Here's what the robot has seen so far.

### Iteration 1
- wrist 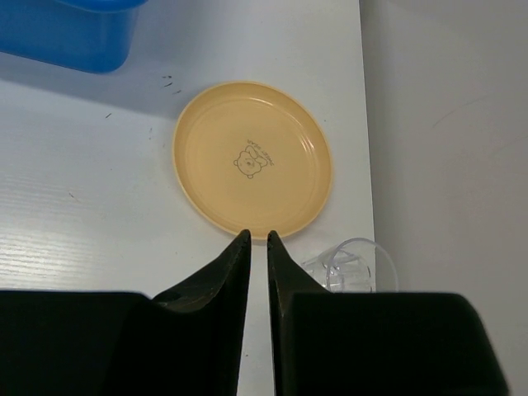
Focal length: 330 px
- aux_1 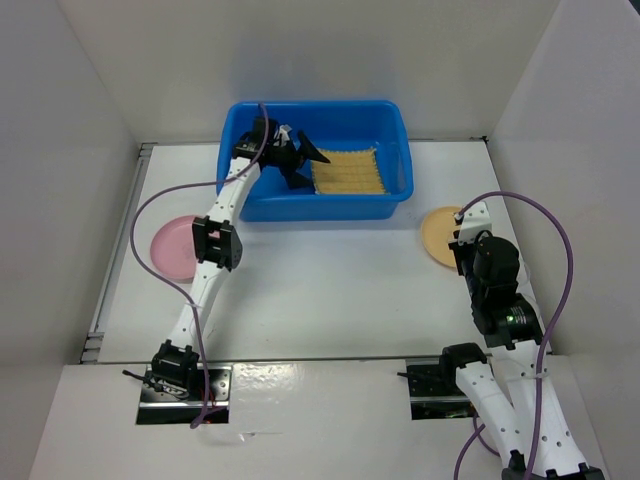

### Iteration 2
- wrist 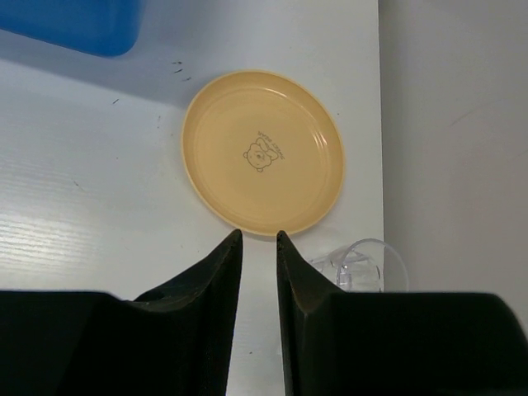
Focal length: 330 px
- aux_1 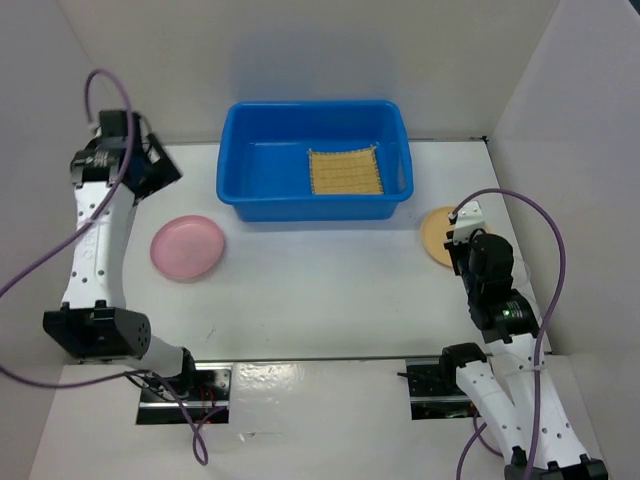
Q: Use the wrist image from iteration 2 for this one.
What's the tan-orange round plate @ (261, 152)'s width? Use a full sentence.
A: The breadth of the tan-orange round plate @ (261, 152) is about 19.7cm.
